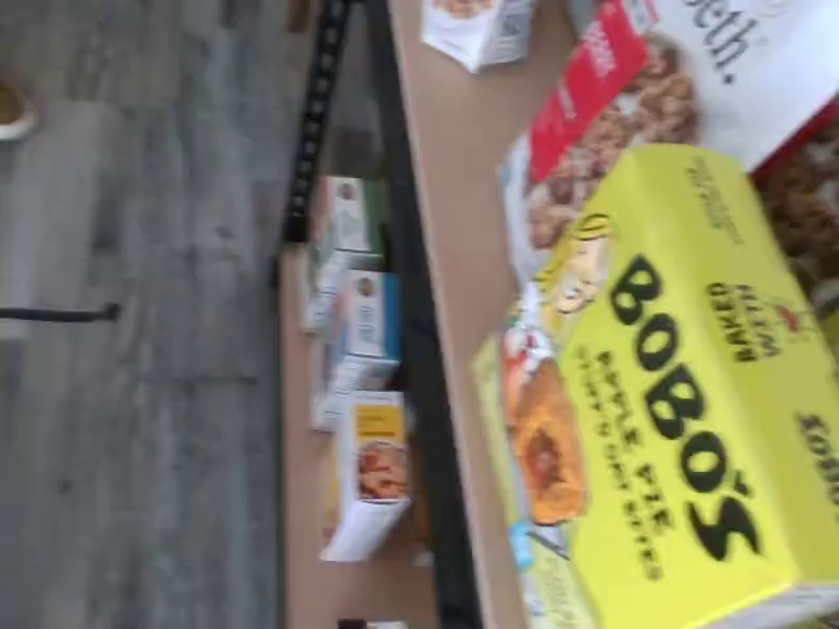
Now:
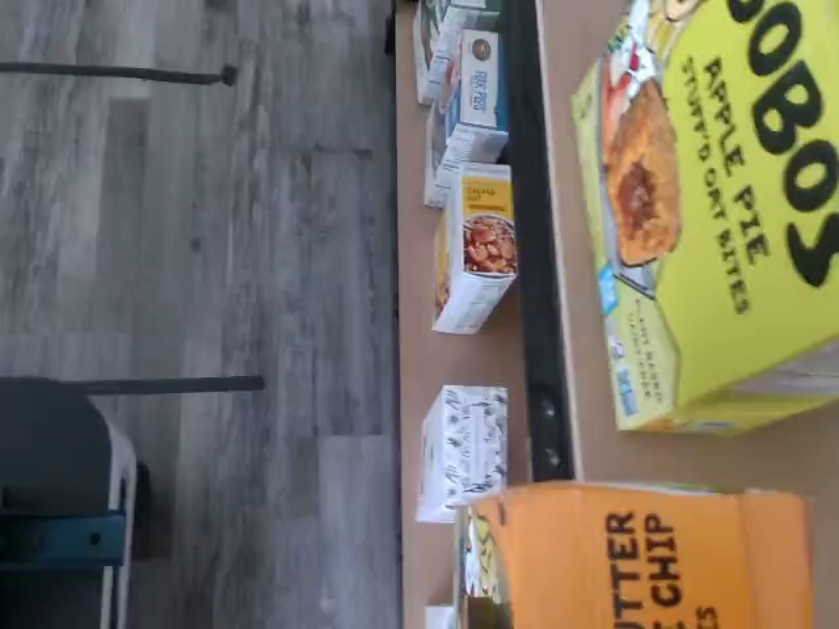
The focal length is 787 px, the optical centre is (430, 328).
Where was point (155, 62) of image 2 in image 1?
[34, 302]
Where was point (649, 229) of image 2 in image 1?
[557, 492]
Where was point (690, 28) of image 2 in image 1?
[580, 321]
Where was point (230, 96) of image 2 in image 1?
[111, 332]
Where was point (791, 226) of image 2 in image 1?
[690, 503]
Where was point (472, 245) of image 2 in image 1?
[364, 473]
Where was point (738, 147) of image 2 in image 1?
[634, 429]
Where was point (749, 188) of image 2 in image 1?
[648, 465]
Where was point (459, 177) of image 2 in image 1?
[348, 404]
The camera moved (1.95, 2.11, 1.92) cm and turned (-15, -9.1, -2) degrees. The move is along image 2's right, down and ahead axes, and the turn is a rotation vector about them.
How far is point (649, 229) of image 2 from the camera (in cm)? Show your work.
In image 1: (557, 492)
Lens distortion: small
Corrected for the turn = (557, 492) rotated by (15, 9.1, 2) degrees = (684, 292)
Shift in y = 292 − 229 = 63 px
Pixels from centre = 292 − 328 = -36 px
Depth = (focal length × move down − pixels from centre × move ahead) / shift = (787 × 2.11 − (-36) × 1.92) / 63 = (1660.57 − (-69.12)) / 63 = 1729.69 / 63 = 27.5 cm
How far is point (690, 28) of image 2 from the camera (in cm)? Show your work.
In image 1: (580, 321)
Lens distortion: small
Corrected for the turn = (580, 321) rotated by (15, 9.1, 2) degrees = (728, 112)
Shift in y = 112 − 28 = 84 px
Pixels from centre = 112 − 328 = -216 px
Depth = (focal length × move down − pixels from centre × move ahead) / shift = (787 × 2.11 − (-216) × 1.92) / 84 = (1660.57 − (-414.72)) / 84 = 2075.29 / 84 = 24.7 cm
